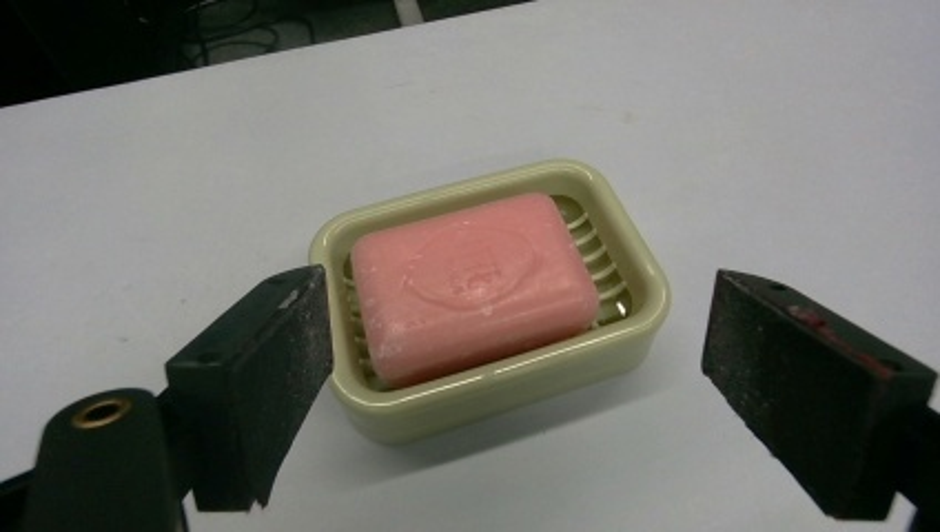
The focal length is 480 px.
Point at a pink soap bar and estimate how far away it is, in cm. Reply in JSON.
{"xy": [475, 287], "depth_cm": 15.7}
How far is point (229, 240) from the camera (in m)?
0.224
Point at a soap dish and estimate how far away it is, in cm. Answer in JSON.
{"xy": [402, 415], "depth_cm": 15.3}
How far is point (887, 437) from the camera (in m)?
0.062
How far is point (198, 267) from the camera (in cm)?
21.7
